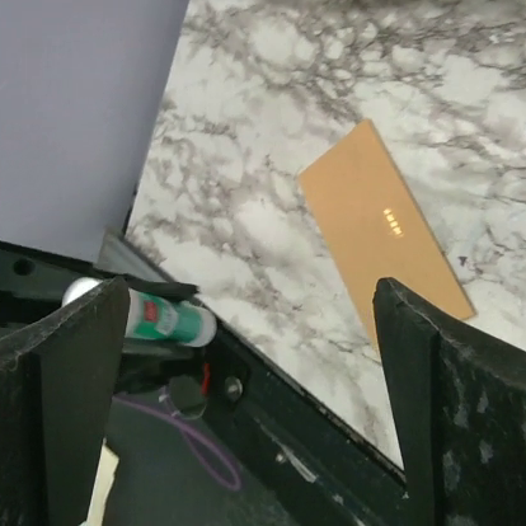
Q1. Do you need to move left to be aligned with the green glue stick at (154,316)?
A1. Yes.

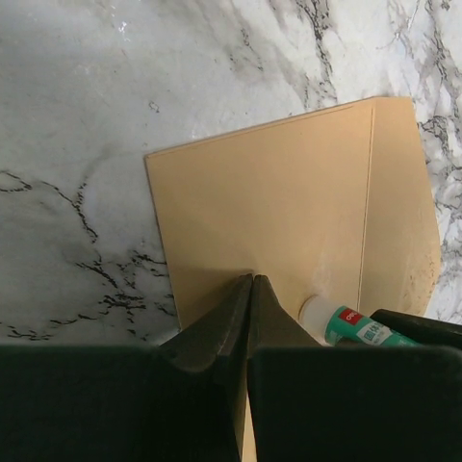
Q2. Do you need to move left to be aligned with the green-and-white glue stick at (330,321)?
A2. No.

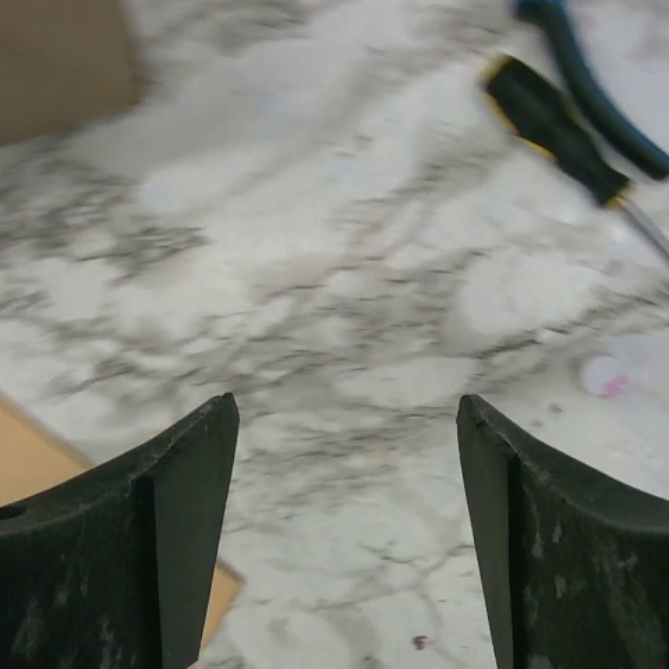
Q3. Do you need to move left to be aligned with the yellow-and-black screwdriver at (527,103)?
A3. No.

